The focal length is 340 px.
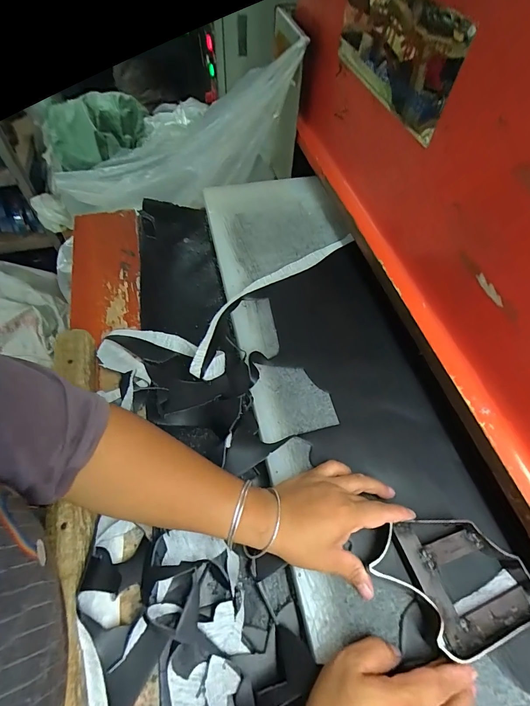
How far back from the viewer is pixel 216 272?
0.593 metres

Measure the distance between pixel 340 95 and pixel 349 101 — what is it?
1.7 centimetres

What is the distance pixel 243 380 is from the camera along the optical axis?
43.8cm

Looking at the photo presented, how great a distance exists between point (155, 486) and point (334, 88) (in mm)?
642

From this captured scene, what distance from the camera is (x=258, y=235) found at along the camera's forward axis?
0.593 metres

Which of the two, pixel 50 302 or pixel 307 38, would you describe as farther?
pixel 50 302

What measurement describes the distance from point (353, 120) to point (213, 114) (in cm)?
24.4

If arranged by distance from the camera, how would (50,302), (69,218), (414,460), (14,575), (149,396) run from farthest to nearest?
(50,302) > (69,218) > (149,396) > (414,460) > (14,575)

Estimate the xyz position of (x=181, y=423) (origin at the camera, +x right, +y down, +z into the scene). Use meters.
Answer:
(-0.110, 0.093, 0.446)

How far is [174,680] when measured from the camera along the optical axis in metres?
0.308

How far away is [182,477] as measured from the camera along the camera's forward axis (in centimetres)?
31.5

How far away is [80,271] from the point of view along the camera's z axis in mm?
554

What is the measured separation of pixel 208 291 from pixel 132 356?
0.571 feet

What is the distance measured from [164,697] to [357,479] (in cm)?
26.0

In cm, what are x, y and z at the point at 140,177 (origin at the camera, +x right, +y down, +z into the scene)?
(-24.6, -34.7, 67.1)

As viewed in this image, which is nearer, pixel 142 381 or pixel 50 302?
pixel 142 381

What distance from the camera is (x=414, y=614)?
12.89 inches

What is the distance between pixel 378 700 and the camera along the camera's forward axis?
256 mm

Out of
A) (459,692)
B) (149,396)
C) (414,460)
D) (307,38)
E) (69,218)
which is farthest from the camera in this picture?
(69,218)

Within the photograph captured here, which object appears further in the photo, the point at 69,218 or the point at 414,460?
the point at 69,218

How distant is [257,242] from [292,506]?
0.426 meters

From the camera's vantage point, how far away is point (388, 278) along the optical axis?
0.474 metres

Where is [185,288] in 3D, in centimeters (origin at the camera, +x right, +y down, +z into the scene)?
(-13.6, -11.1, 57.9)
